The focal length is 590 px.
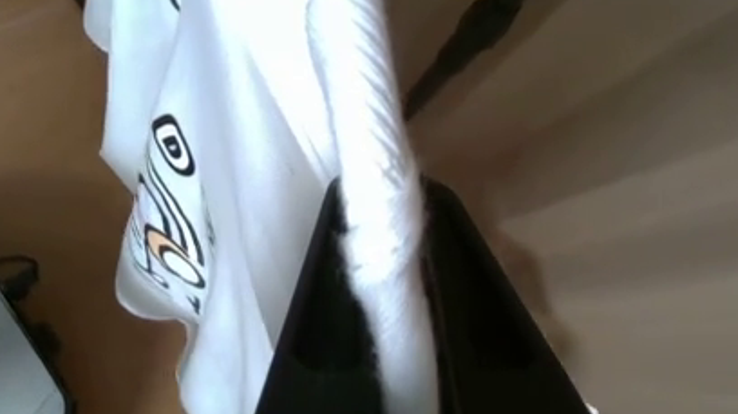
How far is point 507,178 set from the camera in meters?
1.063

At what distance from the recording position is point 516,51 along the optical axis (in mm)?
844

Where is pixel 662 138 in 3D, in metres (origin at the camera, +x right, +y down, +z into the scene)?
(0.371, -0.086, 0.742)

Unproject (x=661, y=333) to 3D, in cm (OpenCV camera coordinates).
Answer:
(51.7, 22.5, 103.3)

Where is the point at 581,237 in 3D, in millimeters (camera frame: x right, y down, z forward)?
(368, 55, 1016)

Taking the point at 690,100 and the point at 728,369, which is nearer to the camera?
the point at 690,100

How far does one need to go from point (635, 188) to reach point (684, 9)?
11.79 inches

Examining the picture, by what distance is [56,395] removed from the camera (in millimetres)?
764

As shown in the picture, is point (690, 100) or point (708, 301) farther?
point (708, 301)

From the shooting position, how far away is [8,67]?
108.4 centimetres

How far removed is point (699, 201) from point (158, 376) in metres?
0.909

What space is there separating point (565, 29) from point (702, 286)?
44.5 cm

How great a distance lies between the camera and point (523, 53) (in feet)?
2.731

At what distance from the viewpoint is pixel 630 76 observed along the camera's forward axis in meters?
0.718

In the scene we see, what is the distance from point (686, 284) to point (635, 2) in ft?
1.548

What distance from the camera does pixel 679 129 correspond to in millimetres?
714

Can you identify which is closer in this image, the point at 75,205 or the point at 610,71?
the point at 610,71

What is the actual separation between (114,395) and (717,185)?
992 mm

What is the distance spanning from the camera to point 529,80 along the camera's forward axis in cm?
85.7

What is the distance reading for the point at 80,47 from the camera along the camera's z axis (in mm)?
1142

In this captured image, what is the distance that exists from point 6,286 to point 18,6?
630 mm
